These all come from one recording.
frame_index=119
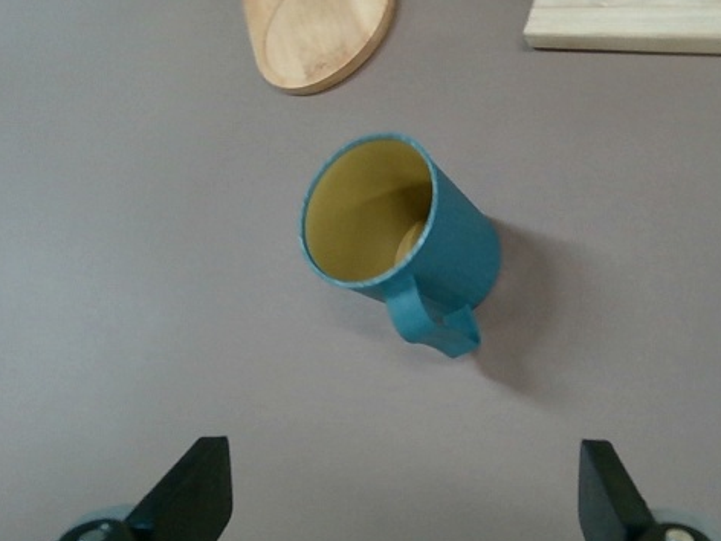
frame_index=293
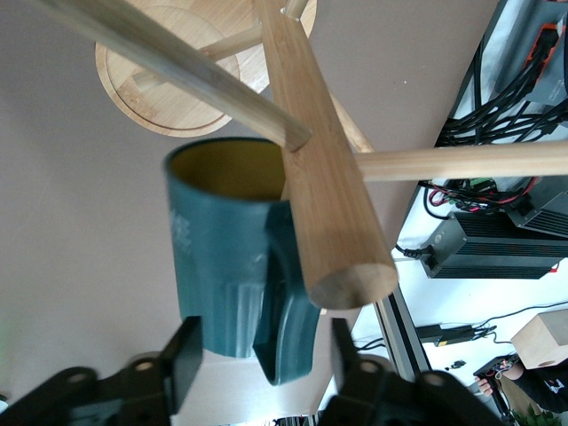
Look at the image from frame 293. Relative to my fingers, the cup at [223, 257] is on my left.
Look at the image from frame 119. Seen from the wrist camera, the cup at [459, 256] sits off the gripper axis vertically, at 46 millimetres up.
